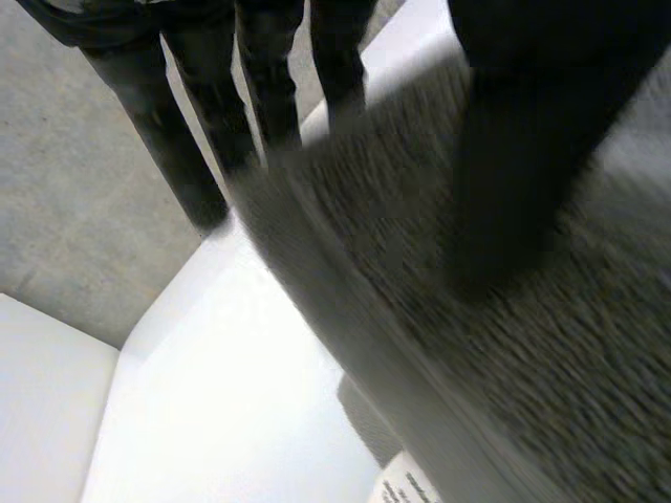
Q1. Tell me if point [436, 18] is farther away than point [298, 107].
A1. no

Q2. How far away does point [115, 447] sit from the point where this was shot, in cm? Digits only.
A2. 35.0

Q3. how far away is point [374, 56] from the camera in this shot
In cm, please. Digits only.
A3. 48.4

